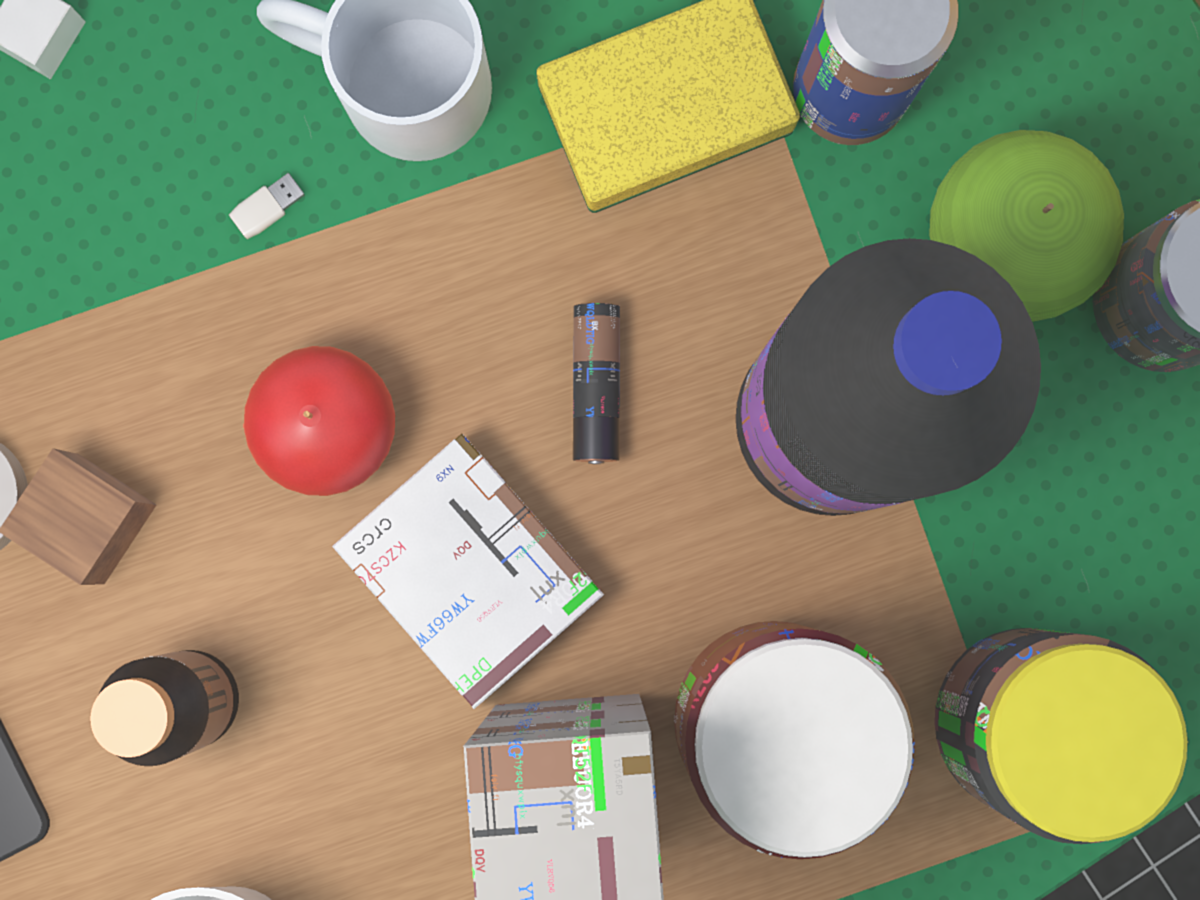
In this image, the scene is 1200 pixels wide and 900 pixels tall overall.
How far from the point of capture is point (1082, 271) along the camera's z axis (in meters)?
0.851

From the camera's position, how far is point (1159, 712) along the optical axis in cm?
78.4

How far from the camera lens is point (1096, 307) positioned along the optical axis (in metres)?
0.905

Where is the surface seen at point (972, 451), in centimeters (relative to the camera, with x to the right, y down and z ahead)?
(12.2, 0.0, 66.1)

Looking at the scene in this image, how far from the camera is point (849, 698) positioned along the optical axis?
30.06 inches

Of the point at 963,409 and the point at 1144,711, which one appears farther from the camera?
the point at 1144,711

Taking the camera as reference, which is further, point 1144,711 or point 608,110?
point 608,110

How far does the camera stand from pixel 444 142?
897 mm

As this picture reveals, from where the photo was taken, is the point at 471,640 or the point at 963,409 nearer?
the point at 963,409

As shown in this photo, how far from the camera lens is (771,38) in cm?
92.5

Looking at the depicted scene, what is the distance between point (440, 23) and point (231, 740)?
1.111ft

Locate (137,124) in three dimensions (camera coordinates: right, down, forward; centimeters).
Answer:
(-21.2, -14.9, 92.2)

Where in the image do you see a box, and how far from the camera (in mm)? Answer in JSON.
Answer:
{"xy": [468, 570], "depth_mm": 881}

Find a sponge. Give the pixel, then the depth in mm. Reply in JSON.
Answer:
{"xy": [667, 100], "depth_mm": 891}

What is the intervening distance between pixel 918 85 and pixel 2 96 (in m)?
0.416

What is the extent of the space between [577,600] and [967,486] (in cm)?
18.6

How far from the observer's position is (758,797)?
2.498 feet

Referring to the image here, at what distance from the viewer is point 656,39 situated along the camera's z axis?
893 mm

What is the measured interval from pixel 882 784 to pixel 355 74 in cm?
40.2
